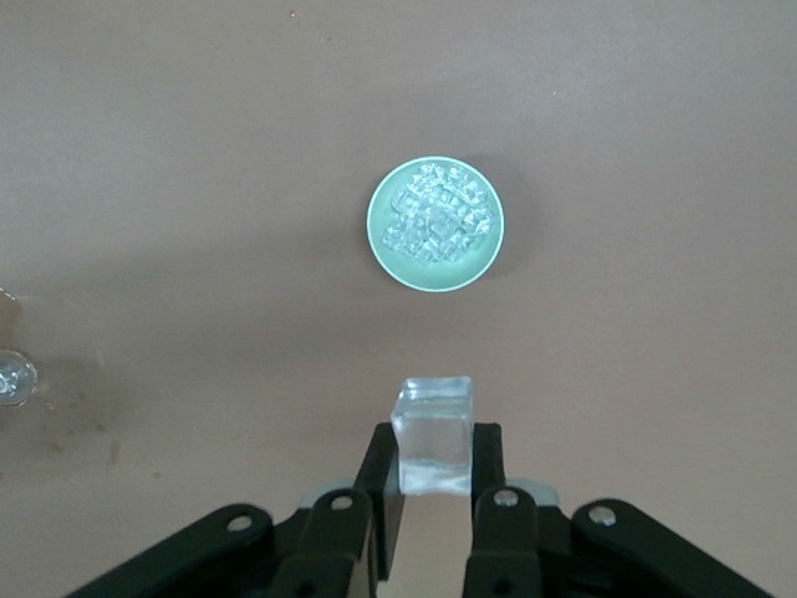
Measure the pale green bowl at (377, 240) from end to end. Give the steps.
True span ≈ 13.5 cm
Edge pixels: (367, 224), (504, 224)
Apparent span = 504 - 367 = 137 px
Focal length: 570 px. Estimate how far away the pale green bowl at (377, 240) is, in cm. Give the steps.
Distance from the camera = focal length · true span / apparent span = 570 · 13.5 / 137 = 56.2 cm
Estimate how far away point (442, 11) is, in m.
0.569
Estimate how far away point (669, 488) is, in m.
0.670
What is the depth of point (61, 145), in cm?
59.2
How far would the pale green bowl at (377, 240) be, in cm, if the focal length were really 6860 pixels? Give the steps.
Distance from the camera = focal length · true span / apparent span = 6860 · 13.5 / 137 = 676.0 cm
